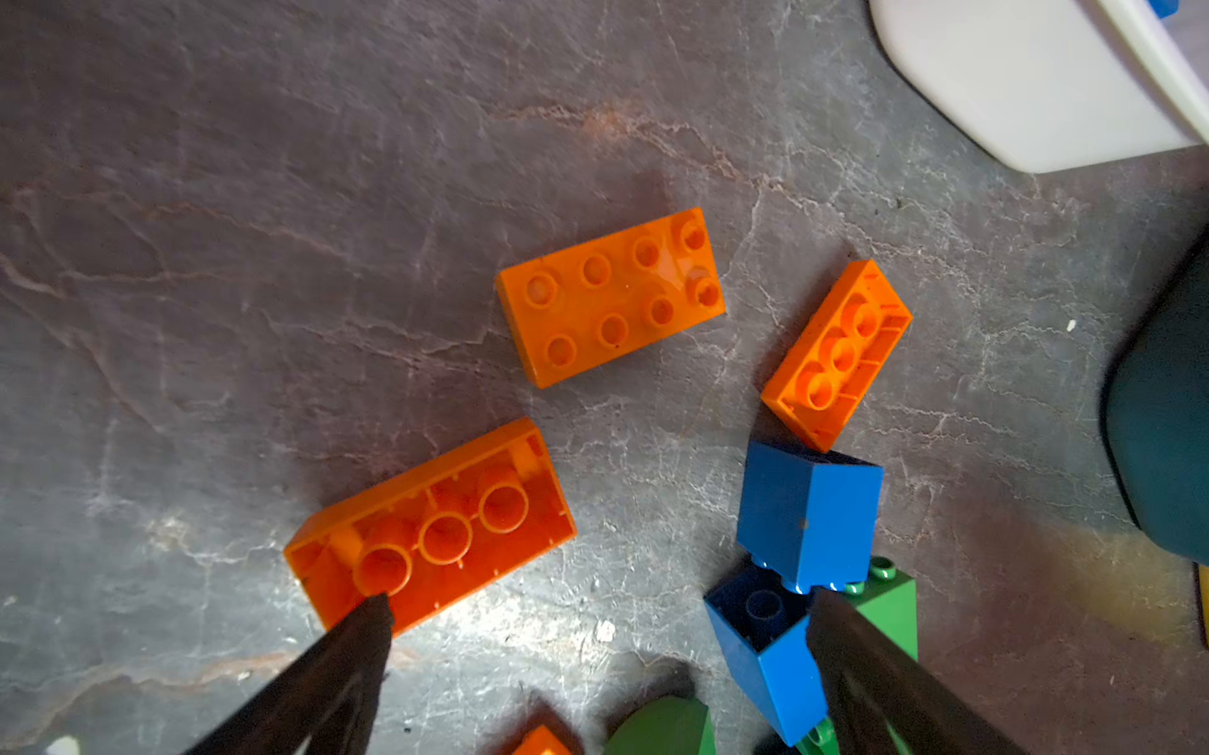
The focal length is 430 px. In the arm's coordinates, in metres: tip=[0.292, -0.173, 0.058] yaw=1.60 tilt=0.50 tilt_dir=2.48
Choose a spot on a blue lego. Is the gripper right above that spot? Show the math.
Blue lego: at (808, 509)
Going straight down, the gripper lands at: (563, 559)
Offset right in the picture ~ 0.079 m
Offset up in the picture ~ 0.006 m
Picture right, in the arm's axes = (cos(yaw), sin(yaw)) = (cos(1.60), sin(1.60)) = (-0.029, 1.000)
Picture up, in the arm's axes = (-sin(yaw), cos(yaw)) = (-1.000, -0.029)
Move = offset right * picture right + offset up * picture up = 0.079 * (-0.029, 1.000) + 0.006 * (-1.000, -0.029) = (-0.008, 0.079) m
Target = tip + move = (0.292, -0.173) + (-0.008, 0.079) = (0.284, -0.094) m
Length of the move = sqrt((-0.008)**2 + 0.079**2) = 0.079 m
Lined up (within 0.02 m)? 0.079 >= 0.02, so no
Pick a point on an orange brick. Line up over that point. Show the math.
Orange brick: at (602, 297)
Going straight down, the gripper lands at: (563, 559)
Offset right in the picture ~ 0.013 m
Offset up in the picture ~ 0.069 m
Picture right, in the arm's axes = (cos(yaw), sin(yaw)) = (cos(1.60), sin(1.60)) = (-0.029, 1.000)
Picture up, in the arm's axes = (-sin(yaw), cos(yaw)) = (-1.000, -0.029)
Move = offset right * picture right + offset up * picture up = 0.013 * (-0.029, 1.000) + 0.069 * (-1.000, -0.029) = (-0.069, 0.011) m
Target = tip + move = (0.292, -0.173) + (-0.069, 0.011) = (0.223, -0.162) m
Length of the move = sqrt((-0.069)**2 + 0.011**2) = 0.070 m
Lined up before moving (within 0.02 m)? 0.070 >= 0.02, so no
